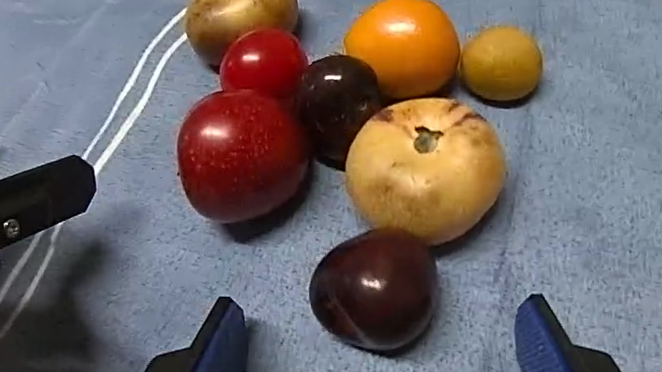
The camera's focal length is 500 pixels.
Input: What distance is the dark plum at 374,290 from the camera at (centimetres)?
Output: That's 10.6 centimetres.
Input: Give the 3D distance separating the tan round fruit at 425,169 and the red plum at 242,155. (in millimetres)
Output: Around 47 millimetres.
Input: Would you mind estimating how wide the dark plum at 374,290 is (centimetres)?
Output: roughly 2.9 centimetres
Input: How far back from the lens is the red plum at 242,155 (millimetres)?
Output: 125 millimetres or so.
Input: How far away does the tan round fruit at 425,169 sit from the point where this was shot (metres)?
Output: The depth is 0.119 metres.
